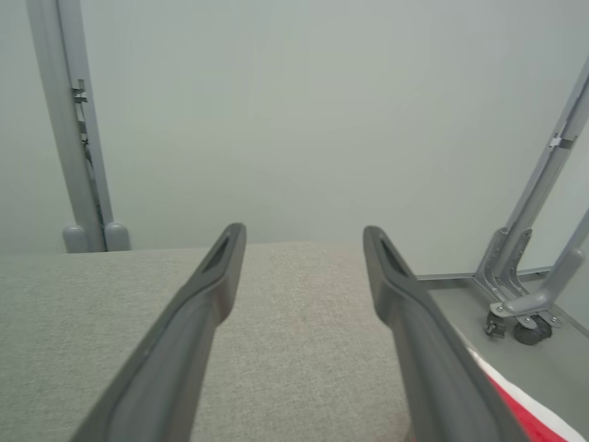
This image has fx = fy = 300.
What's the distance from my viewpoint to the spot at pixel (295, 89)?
roughly 520 millimetres
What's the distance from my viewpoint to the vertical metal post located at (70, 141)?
roughly 499 millimetres
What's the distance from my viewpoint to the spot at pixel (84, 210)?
roughly 556 millimetres
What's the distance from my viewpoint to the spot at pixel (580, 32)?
roughly 520 millimetres
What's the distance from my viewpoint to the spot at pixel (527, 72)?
roughly 546 millimetres
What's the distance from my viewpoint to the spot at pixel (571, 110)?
roughly 601 millimetres
